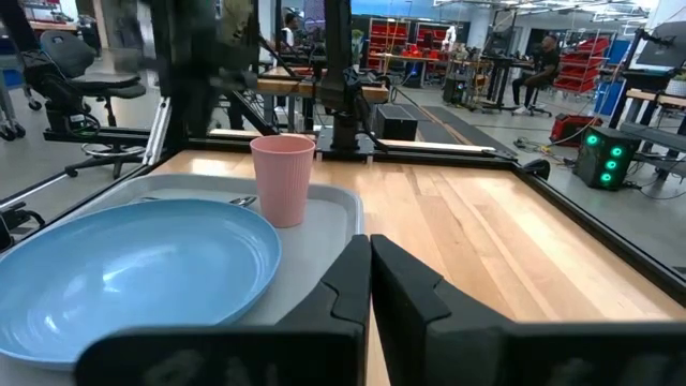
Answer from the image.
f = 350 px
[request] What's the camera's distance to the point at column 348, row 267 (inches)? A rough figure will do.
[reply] 3 in.
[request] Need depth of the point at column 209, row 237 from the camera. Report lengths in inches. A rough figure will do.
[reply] 16 in.
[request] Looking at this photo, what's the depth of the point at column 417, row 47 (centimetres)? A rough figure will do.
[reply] 517 cm.
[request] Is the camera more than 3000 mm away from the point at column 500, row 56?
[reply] Yes.
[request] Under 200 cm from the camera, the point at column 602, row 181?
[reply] No.
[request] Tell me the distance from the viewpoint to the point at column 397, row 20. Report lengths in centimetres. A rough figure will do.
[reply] 502 cm.
